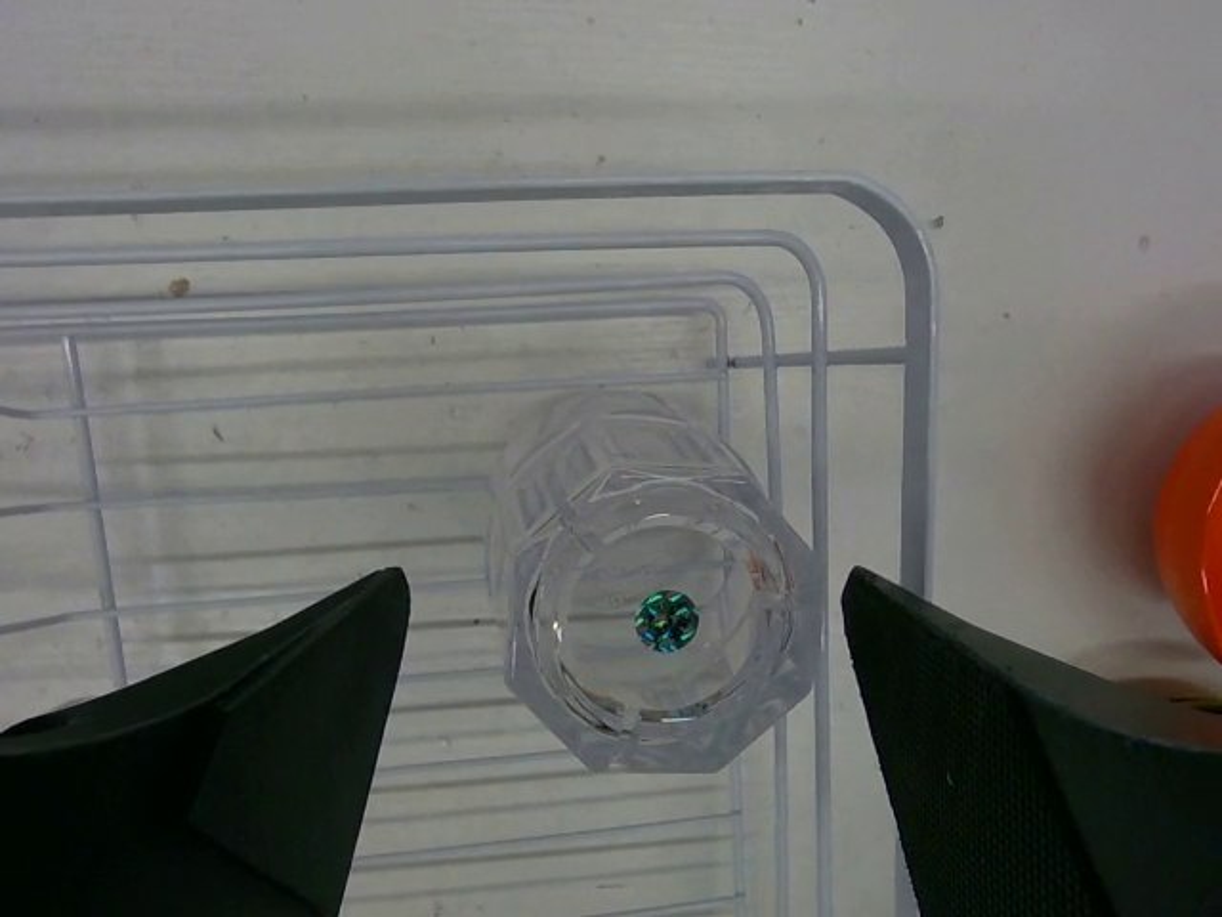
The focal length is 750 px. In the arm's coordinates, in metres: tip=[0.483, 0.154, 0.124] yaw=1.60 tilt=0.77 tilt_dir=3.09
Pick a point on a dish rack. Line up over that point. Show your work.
Dish rack: pixel (138, 377)
Where the gripper would land: (619, 560)
Error right in the image ≈ -0.144 m
Error up in the image ≈ 0.039 m
Image right, in the arm's axes = (cos(yaw), sin(yaw)) = (cos(1.60), sin(1.60)) = (-0.029, 1.000)
Image up, in the arm's axes = (-sin(yaw), cos(yaw)) = (-1.000, -0.029)
Move = error right × image right + error up × image up = -0.144 × (-0.029, 1.000) + 0.039 × (-1.000, -0.029) = (-0.035, -0.145) m
New position = tip + move = (0.483, 0.154) + (-0.035, -0.145) = (0.448, 0.009) m
Length of the move = √((-0.035)² + (-0.145)²) = 0.149 m
Lined up before the move (within 0.02 m)? 0.149 ≥ 0.02, so no
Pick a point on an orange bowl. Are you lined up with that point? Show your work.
Orange bowl: pixel (1190, 501)
Where the gripper would land: (619, 560)
Error right in the image ≈ 0.175 m
Error up in the image ≈ 0.001 m
Image right, in the arm's axes = (cos(yaw), sin(yaw)) = (cos(1.60), sin(1.60)) = (-0.029, 1.000)
Image up, in the arm's axes = (-sin(yaw), cos(yaw)) = (-1.000, -0.029)
Move = error right × image right + error up × image up = 0.175 × (-0.029, 1.000) + 0.001 × (-1.000, -0.029) = (-0.006, 0.175) m
New position = tip + move = (0.483, 0.154) + (-0.006, 0.175) = (0.477, 0.329) m
Length of the move = √((-0.006)² + 0.175²) = 0.175 m
Lined up (within 0.02 m)? 0.175 ≥ 0.02, so no
